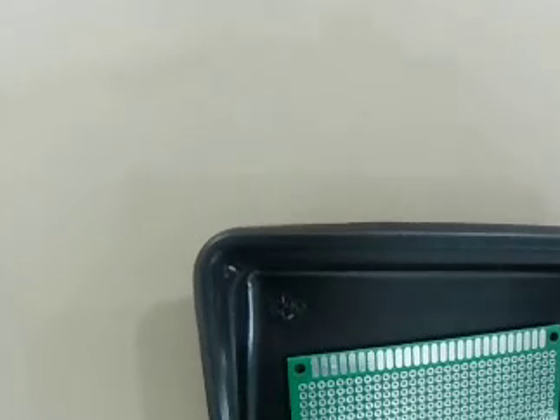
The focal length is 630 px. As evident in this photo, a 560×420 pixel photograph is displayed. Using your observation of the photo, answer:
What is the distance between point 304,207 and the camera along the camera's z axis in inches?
6.29

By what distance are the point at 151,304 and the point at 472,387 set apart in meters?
0.091

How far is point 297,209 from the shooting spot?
160 millimetres

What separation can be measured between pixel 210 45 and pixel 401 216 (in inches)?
2.58

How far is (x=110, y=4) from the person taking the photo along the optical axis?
0.151 m

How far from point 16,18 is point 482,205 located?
0.437 ft

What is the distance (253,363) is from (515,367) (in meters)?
0.074

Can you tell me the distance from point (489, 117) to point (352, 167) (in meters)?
0.041

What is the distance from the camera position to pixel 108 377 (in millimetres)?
157

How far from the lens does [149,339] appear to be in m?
0.158

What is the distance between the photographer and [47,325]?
0.155 m

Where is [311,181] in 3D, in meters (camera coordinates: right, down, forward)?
(0.008, -0.007, 0.160)

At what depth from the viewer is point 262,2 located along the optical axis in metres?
0.156

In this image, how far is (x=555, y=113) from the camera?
166mm

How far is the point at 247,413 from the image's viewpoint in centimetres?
15.7

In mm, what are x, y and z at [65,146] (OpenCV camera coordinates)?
(-54, -17, 153)

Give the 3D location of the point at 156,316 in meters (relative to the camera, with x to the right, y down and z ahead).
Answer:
(-0.032, 0.027, 0.158)
